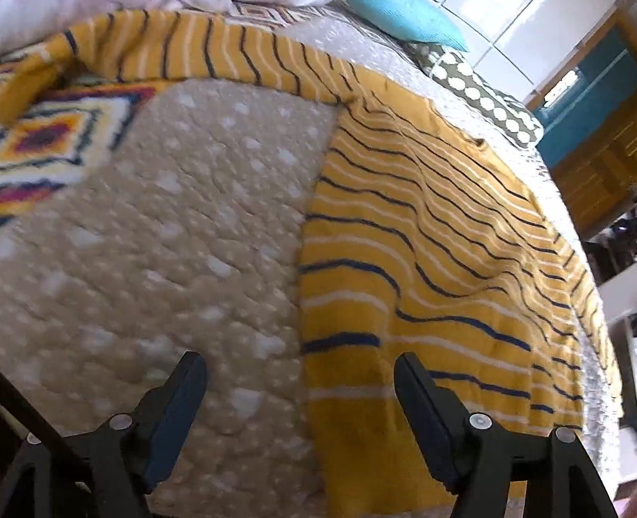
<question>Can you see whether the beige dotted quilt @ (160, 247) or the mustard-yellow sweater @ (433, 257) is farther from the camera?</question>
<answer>mustard-yellow sweater</answer>
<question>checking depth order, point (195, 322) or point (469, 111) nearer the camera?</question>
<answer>point (195, 322)</answer>
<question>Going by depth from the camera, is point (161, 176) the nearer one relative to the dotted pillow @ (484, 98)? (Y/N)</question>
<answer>Y</answer>
